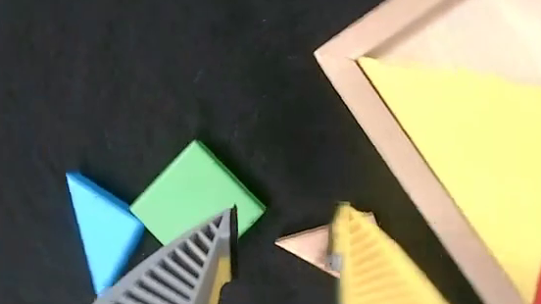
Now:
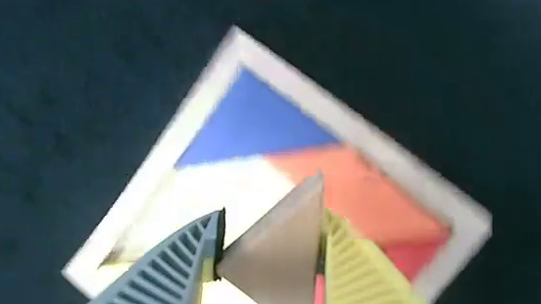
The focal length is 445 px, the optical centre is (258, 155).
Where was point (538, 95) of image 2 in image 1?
out of view
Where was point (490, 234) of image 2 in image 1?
out of view
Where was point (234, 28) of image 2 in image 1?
out of view
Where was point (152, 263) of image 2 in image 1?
on the gripper
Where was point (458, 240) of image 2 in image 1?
out of view
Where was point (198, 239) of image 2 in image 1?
on the gripper
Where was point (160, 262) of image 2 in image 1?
on the gripper
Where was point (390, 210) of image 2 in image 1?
out of view
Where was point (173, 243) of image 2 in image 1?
on the gripper
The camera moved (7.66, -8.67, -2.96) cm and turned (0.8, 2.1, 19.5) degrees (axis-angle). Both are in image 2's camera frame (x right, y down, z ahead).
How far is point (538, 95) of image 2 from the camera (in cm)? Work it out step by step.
Match in image 1: out of view, so can't triangulate
Depth by eye ≈ 16.5 cm
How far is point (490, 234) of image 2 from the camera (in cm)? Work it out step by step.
Match in image 1: out of view, so can't triangulate
Depth by eye ≈ 17.0 cm
